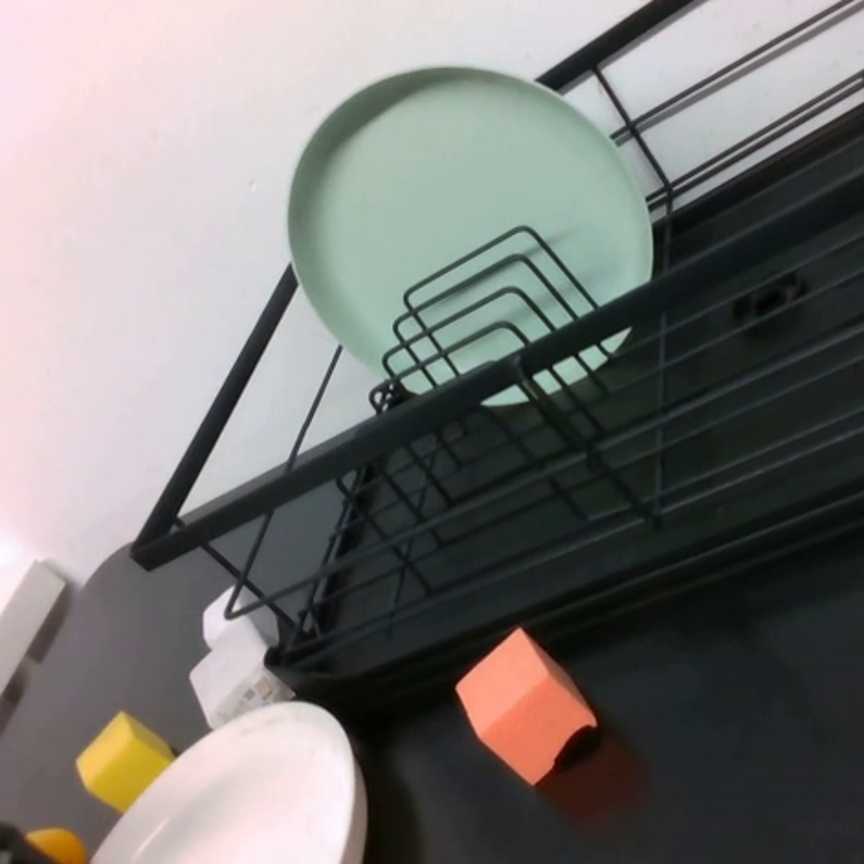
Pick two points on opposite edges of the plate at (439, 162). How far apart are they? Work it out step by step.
Actual size ≈ 18.4 cm
Opposite edges: (304, 291), (602, 133)
Size in pixels = √((602 - 304)² + (291 - 133)²) = 337 px
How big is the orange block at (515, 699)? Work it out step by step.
Actual size ≈ 5.1 cm
Opposite edges: (478, 662), (564, 747)
Size in pixels = √((564 - 478)² + (747 - 662)²) = 121 px
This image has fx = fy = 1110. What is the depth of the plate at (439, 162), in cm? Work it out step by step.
Distance = focal length × actual size / size in pixels = 1110 × 18.4 / 337 = 60.6 cm
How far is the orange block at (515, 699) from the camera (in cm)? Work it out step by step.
Distance = focal length × actual size / size in pixels = 1110 × 5.1 / 121 = 46.8 cm
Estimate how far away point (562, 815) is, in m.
0.419
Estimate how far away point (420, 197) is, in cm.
60.1
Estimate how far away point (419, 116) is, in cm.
57.5
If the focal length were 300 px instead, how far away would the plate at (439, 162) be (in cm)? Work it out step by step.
Distance = focal length × actual size / size in pixels = 300 × 18.4 / 337 = 16.4 cm
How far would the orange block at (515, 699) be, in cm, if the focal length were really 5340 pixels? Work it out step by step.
Distance = focal length × actual size / size in pixels = 5340 × 5.1 / 121 = 225.1 cm
